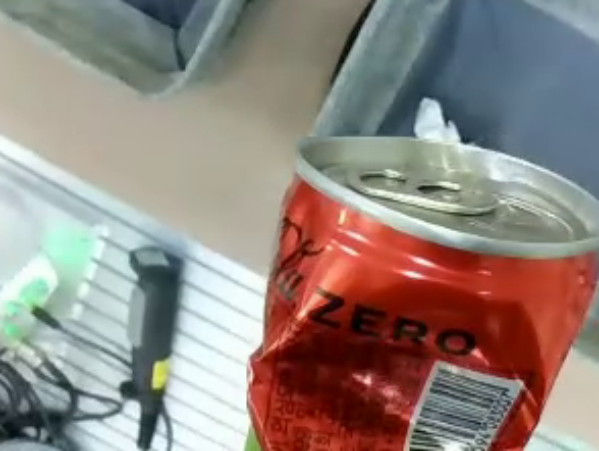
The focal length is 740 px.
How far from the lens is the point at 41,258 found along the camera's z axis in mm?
743

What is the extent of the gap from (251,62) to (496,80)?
17.9 centimetres

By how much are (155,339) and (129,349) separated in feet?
0.14

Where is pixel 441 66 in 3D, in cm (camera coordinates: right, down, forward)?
(10.2, -11.6, 52.3)

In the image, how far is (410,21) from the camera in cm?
48.7

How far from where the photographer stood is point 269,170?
0.56 m

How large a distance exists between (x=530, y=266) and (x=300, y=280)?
1.37 inches

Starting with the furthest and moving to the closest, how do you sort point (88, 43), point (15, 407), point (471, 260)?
point (15, 407), point (88, 43), point (471, 260)

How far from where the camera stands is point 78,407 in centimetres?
80.8

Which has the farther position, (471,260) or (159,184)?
(159,184)

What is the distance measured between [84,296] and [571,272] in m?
0.69

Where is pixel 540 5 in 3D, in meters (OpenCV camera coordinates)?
(0.167, -0.154, 0.481)

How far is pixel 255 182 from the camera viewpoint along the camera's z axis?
0.56 m

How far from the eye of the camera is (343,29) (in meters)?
0.51

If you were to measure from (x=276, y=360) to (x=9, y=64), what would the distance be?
49.7 centimetres

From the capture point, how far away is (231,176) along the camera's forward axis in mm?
562

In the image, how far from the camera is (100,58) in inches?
19.28

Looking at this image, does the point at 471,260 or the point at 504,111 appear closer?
the point at 471,260

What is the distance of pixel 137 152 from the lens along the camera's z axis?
558mm

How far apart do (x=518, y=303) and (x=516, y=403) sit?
0.66 inches

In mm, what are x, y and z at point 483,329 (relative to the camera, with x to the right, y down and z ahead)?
(27, 15, 107)

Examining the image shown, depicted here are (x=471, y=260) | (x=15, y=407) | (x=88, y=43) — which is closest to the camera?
(x=471, y=260)

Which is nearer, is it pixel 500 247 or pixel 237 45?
pixel 500 247
